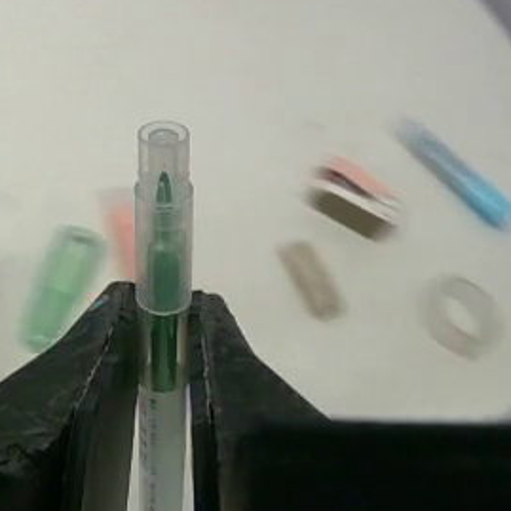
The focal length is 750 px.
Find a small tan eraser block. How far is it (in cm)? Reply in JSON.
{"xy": [308, 280], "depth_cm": 50.3}
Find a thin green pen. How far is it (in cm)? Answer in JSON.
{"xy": [160, 194], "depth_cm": 12.3}
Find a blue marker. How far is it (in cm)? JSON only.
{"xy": [458, 177], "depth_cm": 59.8}
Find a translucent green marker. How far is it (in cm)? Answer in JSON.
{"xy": [164, 272], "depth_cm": 12.7}
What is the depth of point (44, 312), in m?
0.44
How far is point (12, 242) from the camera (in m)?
0.46
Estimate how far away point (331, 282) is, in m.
0.52
